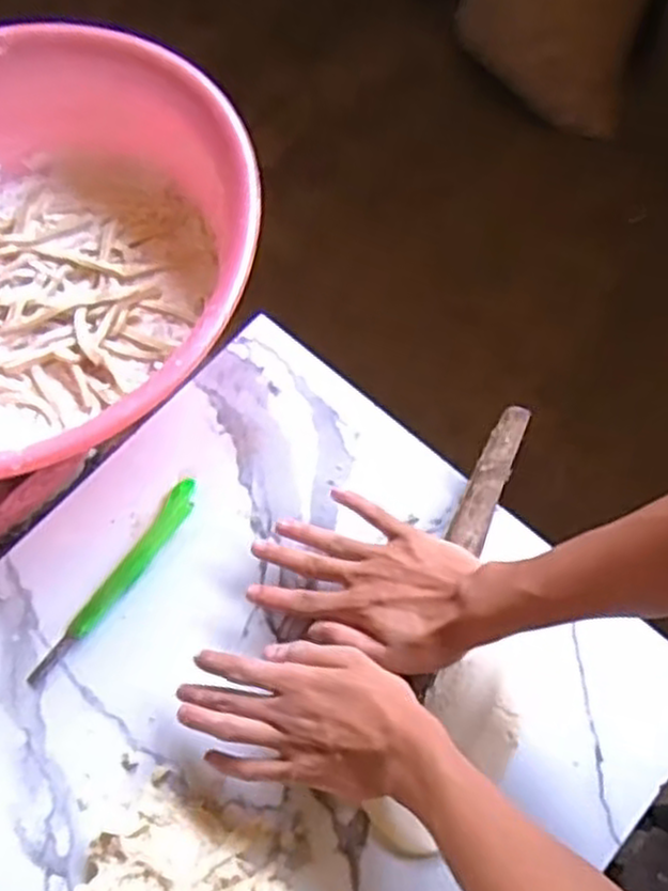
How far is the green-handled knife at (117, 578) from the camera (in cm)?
62.6
